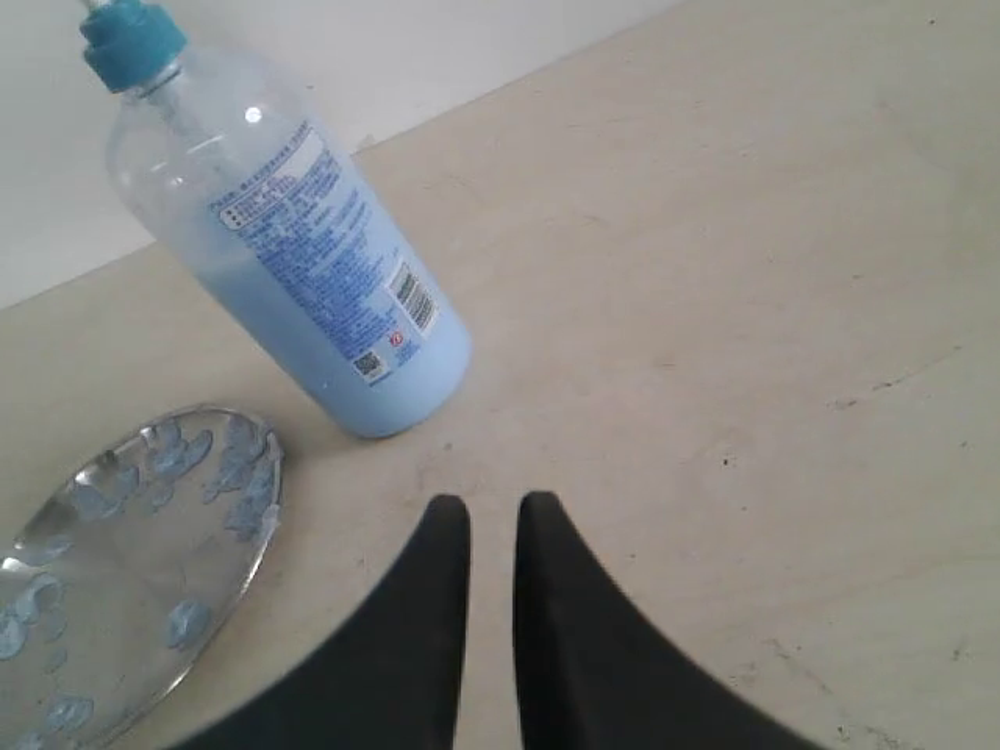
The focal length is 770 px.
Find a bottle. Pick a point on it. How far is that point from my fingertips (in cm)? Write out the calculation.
Where the fingertips would meet: pixel (493, 548), depth ≈ 12.0 cm
Bottle: pixel (321, 282), depth ≈ 33.0 cm
Ahead = object depth - fingertip depth = 33.0 - 12.0 = 21.0 cm
Right of the fingertips ≈ -7.5 cm
Down from the fingertips ≈ -5.8 cm
Total distance = sqrt(ahead^2 + right^2 + down^2) = sqrt(21.0^2 + (-7.5)^2 + (-5.8)^2) = 23.0 cm
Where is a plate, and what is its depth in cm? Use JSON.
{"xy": [110, 547], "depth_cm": 43.8}
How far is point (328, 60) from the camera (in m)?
0.600
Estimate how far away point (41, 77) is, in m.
0.602
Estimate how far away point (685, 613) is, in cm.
26.5
